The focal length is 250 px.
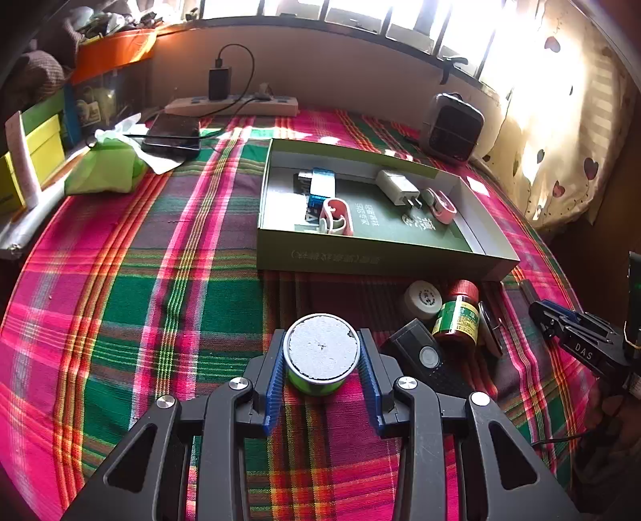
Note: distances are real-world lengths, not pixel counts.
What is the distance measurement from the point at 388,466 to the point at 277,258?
141mm

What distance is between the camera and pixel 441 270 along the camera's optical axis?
0.18 metres

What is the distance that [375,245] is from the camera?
0.15m

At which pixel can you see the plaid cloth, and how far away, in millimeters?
[160,301], 133 millimeters

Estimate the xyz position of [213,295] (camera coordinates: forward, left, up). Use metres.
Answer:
(0.145, 0.067, -0.015)

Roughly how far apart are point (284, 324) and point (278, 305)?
0.045 ft

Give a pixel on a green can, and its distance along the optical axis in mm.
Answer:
(321,355), 101 mm

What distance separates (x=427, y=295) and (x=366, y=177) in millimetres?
167

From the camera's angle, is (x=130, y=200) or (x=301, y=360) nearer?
(x=301, y=360)

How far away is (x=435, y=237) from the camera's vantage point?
0.23 m

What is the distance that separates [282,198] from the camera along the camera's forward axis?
21.4 cm

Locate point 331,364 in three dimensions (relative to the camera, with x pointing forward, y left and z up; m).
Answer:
(0.099, -0.005, -0.039)

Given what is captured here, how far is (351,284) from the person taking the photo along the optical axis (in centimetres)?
17.1

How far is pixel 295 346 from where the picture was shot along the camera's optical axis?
0.338 feet

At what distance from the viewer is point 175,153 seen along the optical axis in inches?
8.84

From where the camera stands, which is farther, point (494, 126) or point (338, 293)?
point (494, 126)

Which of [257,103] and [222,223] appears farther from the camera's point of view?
[257,103]

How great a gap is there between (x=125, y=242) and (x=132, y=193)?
75 millimetres

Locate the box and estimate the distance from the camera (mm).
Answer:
[381,257], 161 mm

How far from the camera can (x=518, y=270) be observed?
0.24 metres
